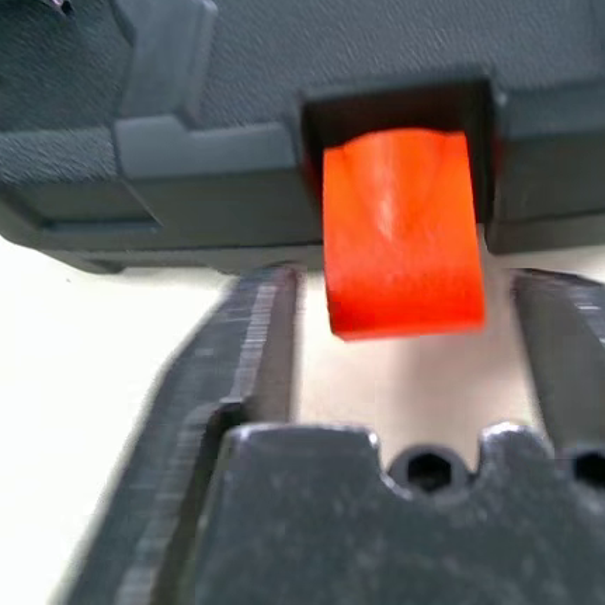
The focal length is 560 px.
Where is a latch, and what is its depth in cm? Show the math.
Position in the image: (400, 232)
Endpoints: (391, 130), (408, 335)
Apparent span = sqrt((408 - 391)^2 + (335 - 130)^2) = 206 px
Actual span: about 3.8 cm
Depth = focal length * actual span / apparent span = 560 * 3.8 / 206 = 10.3 cm
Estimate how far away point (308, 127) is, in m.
0.106
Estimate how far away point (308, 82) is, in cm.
10.6
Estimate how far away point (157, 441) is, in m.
0.061
